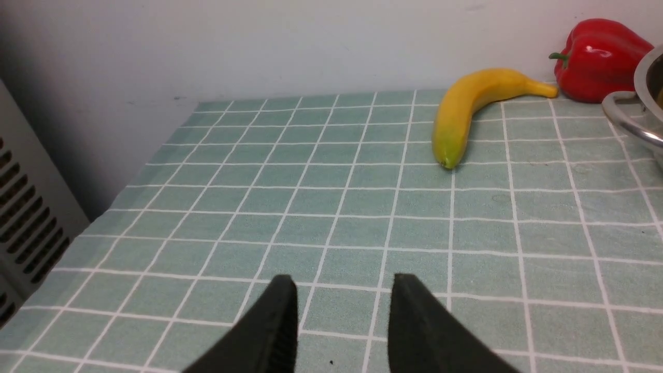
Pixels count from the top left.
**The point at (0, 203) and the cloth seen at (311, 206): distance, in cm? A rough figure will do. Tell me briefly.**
About 36cm.

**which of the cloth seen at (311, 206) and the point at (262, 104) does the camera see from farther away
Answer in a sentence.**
The point at (262, 104) is farther.

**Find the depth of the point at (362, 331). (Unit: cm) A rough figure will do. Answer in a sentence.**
The depth is 29cm.

